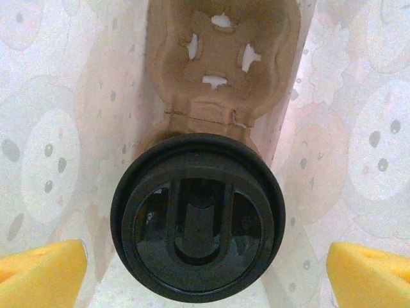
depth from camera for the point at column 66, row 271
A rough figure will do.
8 centimetres
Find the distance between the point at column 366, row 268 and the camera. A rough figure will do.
7 centimetres
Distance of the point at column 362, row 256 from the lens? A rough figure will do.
8 centimetres
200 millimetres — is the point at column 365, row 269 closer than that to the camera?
yes
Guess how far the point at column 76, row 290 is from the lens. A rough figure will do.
9 centimetres
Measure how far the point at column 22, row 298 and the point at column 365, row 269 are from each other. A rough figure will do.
9 centimetres
